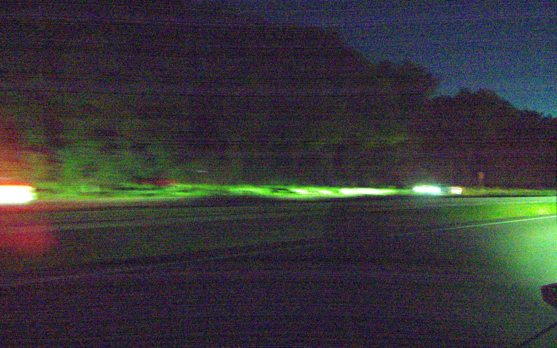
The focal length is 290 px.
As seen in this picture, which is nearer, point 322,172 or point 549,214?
point 549,214

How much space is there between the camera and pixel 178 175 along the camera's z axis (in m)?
23.5

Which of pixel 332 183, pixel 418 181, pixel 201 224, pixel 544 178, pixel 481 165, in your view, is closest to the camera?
pixel 201 224

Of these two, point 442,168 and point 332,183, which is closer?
point 332,183

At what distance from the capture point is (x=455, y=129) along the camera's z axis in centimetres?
4849

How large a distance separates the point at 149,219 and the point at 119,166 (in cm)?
1974

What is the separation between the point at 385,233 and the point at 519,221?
6.87 m

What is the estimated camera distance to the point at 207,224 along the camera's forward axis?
639 cm

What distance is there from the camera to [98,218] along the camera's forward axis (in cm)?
507

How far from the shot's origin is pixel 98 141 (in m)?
21.6

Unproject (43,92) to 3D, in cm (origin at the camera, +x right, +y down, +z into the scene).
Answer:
(-1421, -484, 1715)

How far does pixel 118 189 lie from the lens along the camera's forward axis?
2112cm

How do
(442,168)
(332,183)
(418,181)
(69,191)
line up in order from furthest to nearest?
(442,168)
(418,181)
(332,183)
(69,191)

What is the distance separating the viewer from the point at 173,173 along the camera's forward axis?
25.2 meters

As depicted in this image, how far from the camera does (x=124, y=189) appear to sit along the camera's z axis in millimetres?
20038

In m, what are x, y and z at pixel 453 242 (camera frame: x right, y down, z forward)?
(4.12, 1.52, 6.80)

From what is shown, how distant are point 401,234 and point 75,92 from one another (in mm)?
20390

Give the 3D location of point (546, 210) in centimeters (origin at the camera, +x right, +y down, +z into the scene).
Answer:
(1320, 162, 1420)

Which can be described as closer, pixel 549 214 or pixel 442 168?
pixel 549 214

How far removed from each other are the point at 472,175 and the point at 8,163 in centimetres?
6064

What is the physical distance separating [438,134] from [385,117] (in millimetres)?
25021

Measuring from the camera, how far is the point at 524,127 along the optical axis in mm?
60184

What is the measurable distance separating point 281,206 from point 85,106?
18.9m
